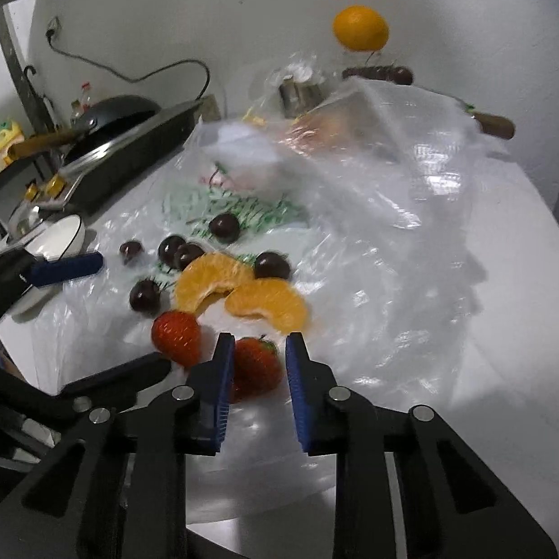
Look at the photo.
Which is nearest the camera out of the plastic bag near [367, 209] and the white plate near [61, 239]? That would be the plastic bag.
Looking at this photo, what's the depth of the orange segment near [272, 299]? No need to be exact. 17 centimetres.
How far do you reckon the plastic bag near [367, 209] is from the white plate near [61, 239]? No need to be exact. About 43 centimetres apart.
